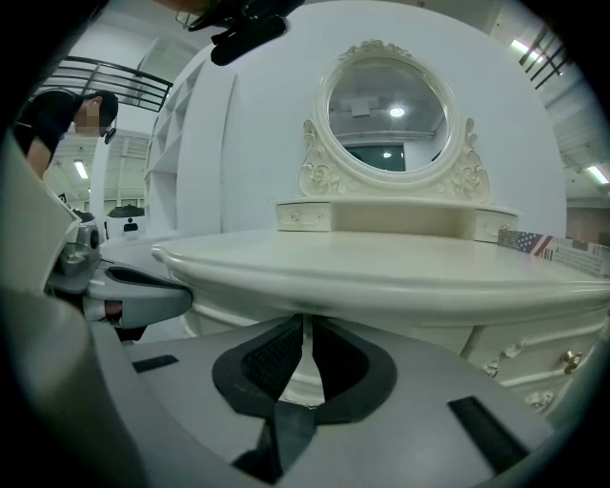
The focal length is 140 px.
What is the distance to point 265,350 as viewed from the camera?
0.204ft

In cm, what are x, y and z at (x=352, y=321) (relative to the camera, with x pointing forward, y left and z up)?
(8.9, -3.0, -5.2)

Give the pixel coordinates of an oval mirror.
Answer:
(385, 104)

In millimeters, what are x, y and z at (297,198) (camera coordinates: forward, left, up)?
(386, 27, 128)

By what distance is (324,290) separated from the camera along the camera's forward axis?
7.6 cm

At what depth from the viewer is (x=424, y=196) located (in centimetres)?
35.0

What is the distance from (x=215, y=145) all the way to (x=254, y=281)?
2.979 ft

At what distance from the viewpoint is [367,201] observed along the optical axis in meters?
0.333

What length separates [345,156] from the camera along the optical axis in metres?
0.417

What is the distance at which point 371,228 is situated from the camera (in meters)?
0.390

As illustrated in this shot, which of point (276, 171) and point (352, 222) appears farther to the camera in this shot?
point (276, 171)

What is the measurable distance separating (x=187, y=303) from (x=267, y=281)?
5.07 inches

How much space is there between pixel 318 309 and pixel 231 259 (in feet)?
0.283

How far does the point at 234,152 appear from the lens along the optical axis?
0.632 m

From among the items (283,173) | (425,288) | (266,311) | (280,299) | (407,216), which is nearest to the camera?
(425,288)

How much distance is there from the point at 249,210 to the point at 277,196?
171 millimetres

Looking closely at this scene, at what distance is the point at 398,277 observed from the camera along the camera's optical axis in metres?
0.070

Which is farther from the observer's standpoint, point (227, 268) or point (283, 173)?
point (283, 173)
